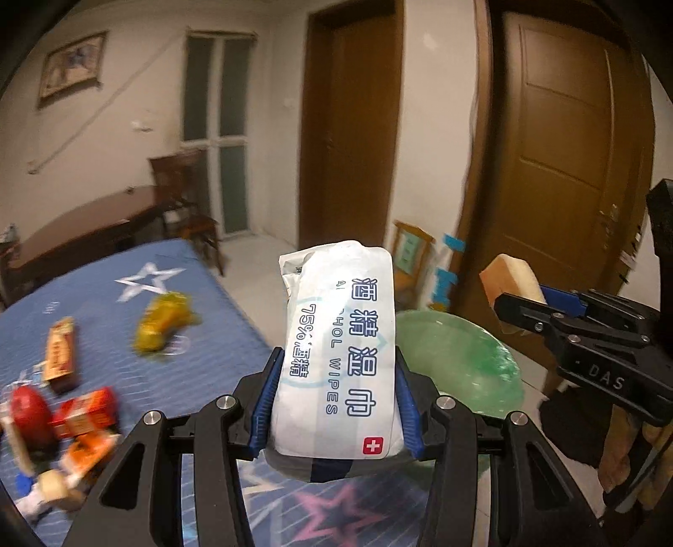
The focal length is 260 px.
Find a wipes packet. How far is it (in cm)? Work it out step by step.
Location: (337, 349)
Edge pixels: (285, 355), (394, 348)
Apparent size = √((394 − 285)² + (355 − 348)²) = 109 px
Actual size ≈ 3.9 cm
Depth = focal length × actual size ÷ apparent size = 260 × 3.9 ÷ 109 = 9.3 cm
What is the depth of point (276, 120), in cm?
183.5
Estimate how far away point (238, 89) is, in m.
1.651
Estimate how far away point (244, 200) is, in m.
2.277
